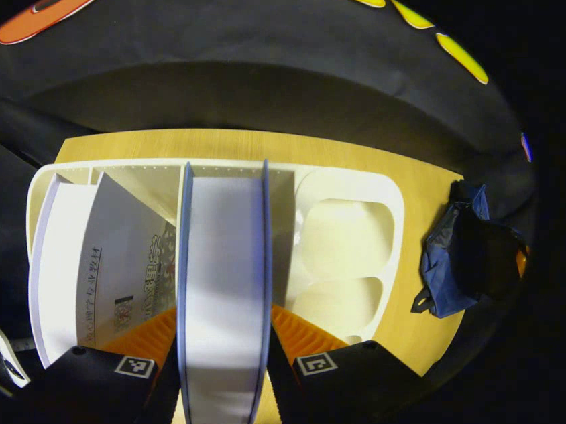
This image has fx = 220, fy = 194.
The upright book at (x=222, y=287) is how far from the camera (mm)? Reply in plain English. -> The upright book at (x=222, y=287) is at a depth of 87 mm.
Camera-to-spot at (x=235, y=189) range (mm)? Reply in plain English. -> In camera coordinates, the spot at (x=235, y=189) has a depth of 103 mm.
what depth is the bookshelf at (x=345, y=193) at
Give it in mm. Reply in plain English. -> The distance between the camera and the bookshelf at (x=345, y=193) comes out to 159 mm.
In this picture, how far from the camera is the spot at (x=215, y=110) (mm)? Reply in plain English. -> The estimated depth of the spot at (x=215, y=110) from the camera is 316 mm.
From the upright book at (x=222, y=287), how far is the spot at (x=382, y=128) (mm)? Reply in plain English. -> The direct distance between the upright book at (x=222, y=287) and the spot at (x=382, y=128) works out to 399 mm.
